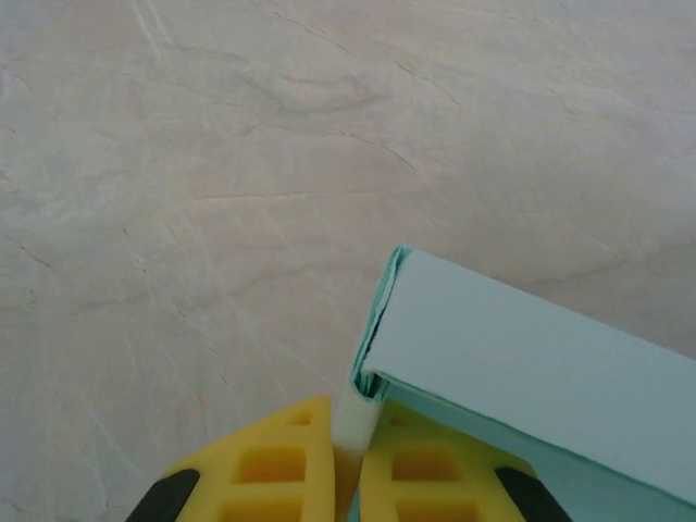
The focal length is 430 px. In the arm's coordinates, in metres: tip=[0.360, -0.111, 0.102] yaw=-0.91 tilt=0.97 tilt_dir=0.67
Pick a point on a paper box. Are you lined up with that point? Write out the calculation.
Paper box: pixel (522, 348)
Spot straight below the gripper: (345, 423)
Error right in the picture ≈ 0.032 m
Error up in the picture ≈ 0.008 m
Picture right, in the arm's axes = (cos(yaw), sin(yaw)) = (cos(-0.91), sin(-0.91)) = (0.614, -0.790)
Picture up, in the arm's axes = (-sin(yaw), cos(yaw)) = (0.790, 0.614)
Move = error right × picture right + error up × picture up = 0.032 × (0.614, -0.790) + 0.008 × (0.790, 0.614) = (0.026, -0.020) m
Target = tip + move = (0.360, -0.111) + (0.026, -0.020) = (0.386, -0.131) m
Distance to move = √(0.026² + (-0.020)²) = 0.033 m
Lined up (within 0.02 m)? 0.033 ≥ 0.02, so no
